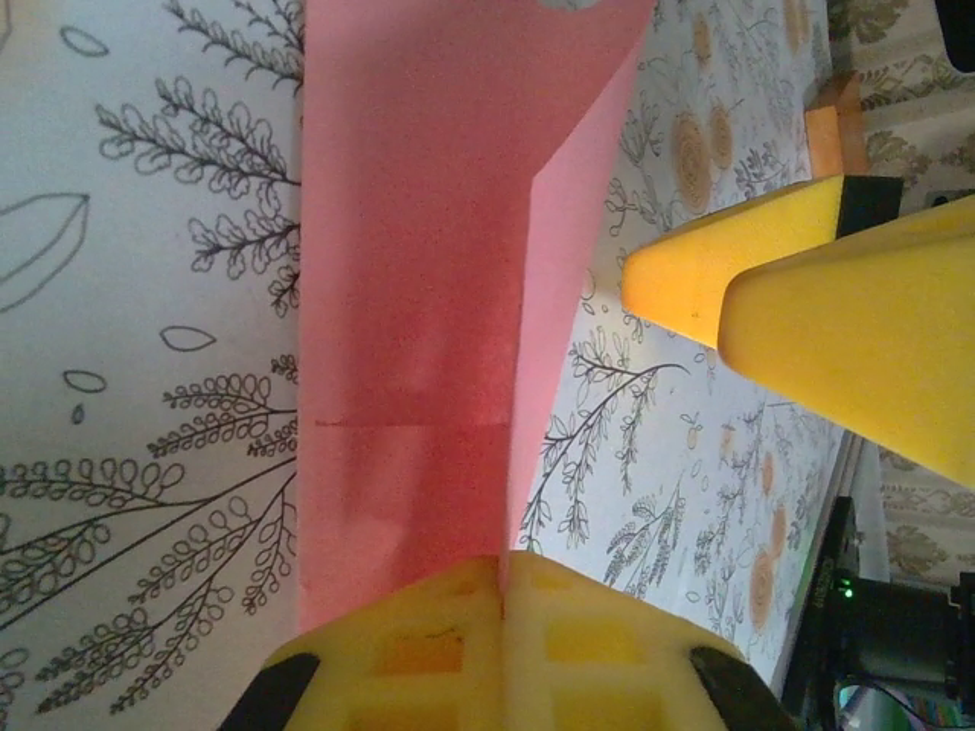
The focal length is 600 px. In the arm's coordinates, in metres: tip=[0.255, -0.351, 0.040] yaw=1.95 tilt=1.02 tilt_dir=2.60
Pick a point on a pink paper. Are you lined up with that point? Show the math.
Pink paper: pixel (465, 118)
Going straight down, the gripper lands at: (417, 566)
Offset right in the picture ≈ 0.008 m
Offset up in the picture ≈ 0.084 m
Picture right, in the arm's axes = (cos(yaw), sin(yaw)) = (cos(1.95), sin(1.95)) = (-0.370, 0.929)
Picture up, in the arm's axes = (-sin(yaw), cos(yaw)) = (-0.929, -0.370)
Move = offset right · picture right + offset up · picture up = 0.008 · (-0.370, 0.929) + 0.084 · (-0.929, -0.370) = (-0.081, -0.024) m
Target = tip + move = (0.255, -0.351) + (-0.081, -0.024) = (0.174, -0.375) m
Distance to move = √((-0.081)² + (-0.024)²) = 0.084 m
Lined up (within 0.02 m)? 0.084 ≥ 0.02, so no
